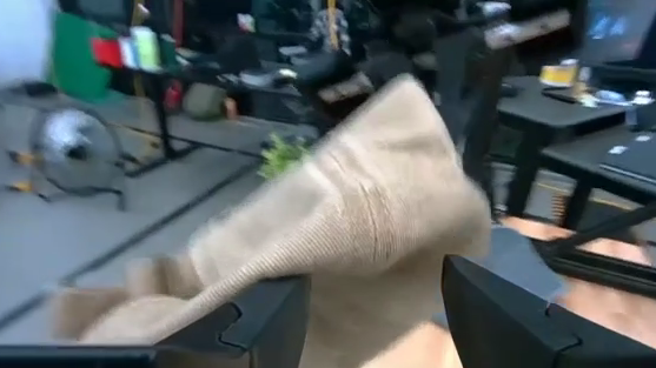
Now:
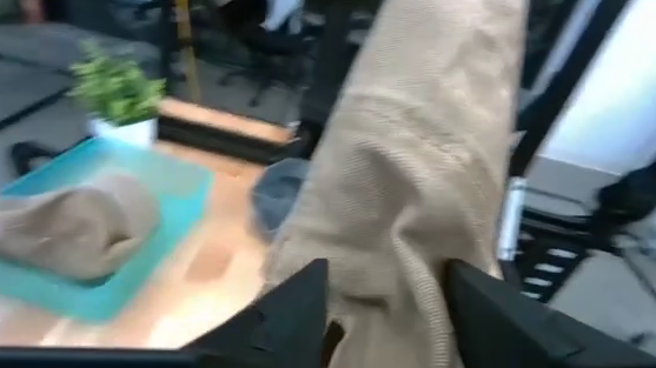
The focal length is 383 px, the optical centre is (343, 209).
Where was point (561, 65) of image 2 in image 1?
out of view
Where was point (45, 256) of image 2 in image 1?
hidden
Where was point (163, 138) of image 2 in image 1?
hidden
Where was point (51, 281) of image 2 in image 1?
hidden
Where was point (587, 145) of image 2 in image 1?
out of view
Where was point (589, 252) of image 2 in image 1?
out of view
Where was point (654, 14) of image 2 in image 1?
out of view
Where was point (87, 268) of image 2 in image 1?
hidden
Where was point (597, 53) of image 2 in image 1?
out of view
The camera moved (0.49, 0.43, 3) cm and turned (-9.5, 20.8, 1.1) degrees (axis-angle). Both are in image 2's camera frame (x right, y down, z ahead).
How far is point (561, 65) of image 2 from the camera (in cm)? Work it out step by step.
In image 1: out of view, so can't triangulate
Depth by eye ~ 60.8 cm
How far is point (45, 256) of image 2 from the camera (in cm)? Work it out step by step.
In image 1: hidden, so can't triangulate
Depth by eye ~ 37.9 cm
